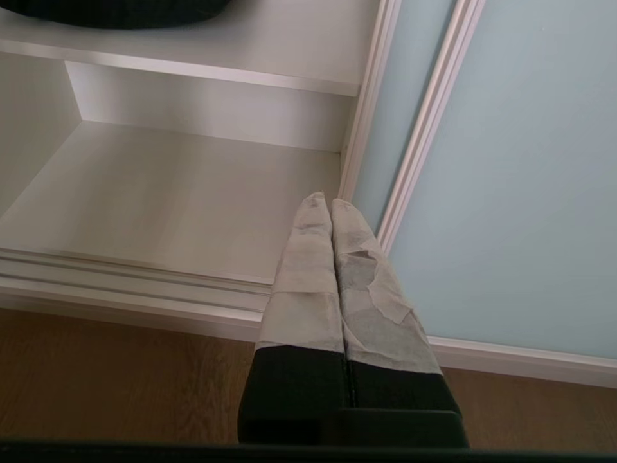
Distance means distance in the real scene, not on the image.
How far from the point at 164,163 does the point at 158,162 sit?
0.049 ft

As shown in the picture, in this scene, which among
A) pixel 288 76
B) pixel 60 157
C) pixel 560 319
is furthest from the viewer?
pixel 60 157

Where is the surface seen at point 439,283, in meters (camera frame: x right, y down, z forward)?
(0.207, 0.083, 0.671)

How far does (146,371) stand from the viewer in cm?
73.7

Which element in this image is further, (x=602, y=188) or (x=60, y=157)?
(x=60, y=157)

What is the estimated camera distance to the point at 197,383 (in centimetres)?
73.6

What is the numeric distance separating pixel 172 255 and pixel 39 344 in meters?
0.288

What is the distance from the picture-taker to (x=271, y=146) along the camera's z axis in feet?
3.604

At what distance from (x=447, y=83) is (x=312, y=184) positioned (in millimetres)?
607

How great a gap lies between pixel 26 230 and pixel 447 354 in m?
0.873

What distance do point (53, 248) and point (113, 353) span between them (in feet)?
0.823

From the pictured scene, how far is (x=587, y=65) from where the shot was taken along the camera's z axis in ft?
1.344

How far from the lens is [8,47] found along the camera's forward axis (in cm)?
49.9

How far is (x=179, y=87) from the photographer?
1.004m

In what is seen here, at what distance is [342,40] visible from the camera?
22.48 inches

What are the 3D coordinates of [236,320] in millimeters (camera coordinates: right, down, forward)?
(-134, 166, 766)

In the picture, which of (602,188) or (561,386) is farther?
(561,386)

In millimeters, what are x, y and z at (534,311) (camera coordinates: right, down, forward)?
(383, 136, 719)

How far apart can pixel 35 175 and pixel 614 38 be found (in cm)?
104.3

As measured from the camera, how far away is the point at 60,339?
749mm

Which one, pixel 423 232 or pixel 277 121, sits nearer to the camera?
pixel 423 232

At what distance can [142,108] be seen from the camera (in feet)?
3.455

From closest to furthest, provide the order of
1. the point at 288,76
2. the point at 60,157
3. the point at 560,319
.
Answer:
1. the point at 288,76
2. the point at 560,319
3. the point at 60,157
